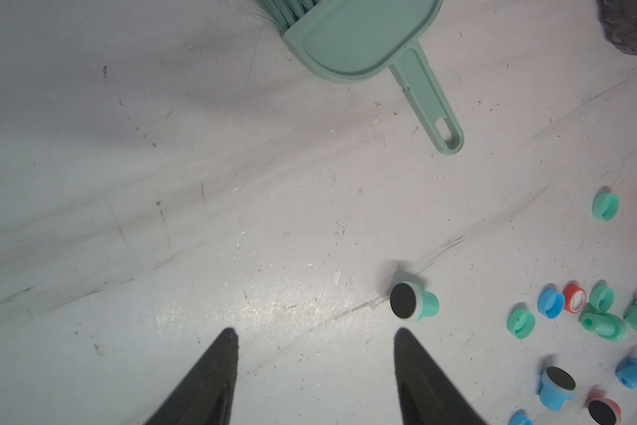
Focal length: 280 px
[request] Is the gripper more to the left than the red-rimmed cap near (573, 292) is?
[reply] yes
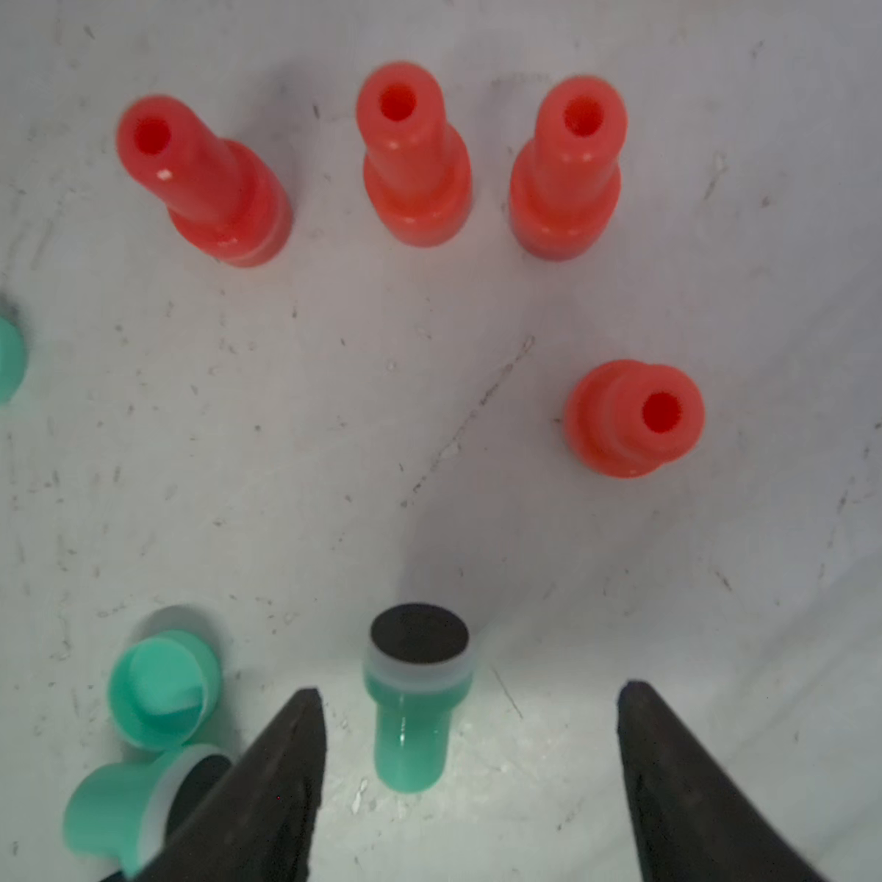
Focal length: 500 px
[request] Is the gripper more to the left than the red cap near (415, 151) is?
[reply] no
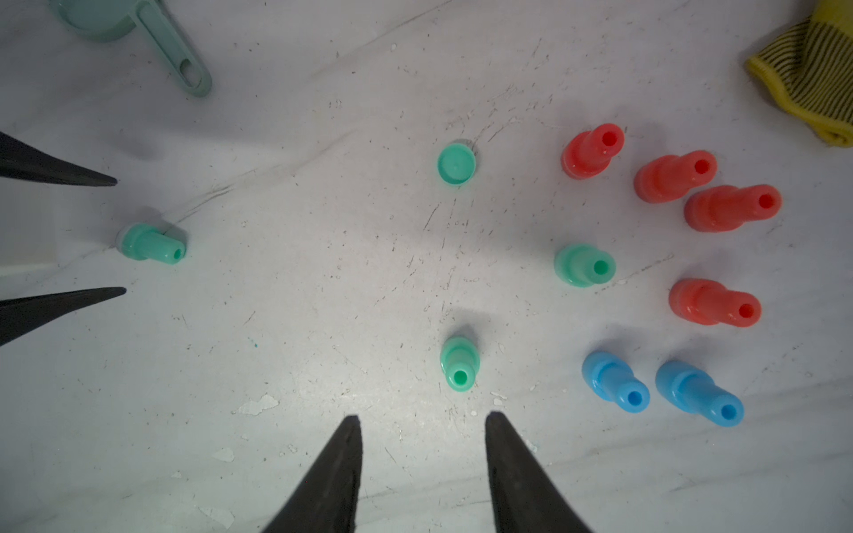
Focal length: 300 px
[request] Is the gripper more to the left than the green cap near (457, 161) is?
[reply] yes
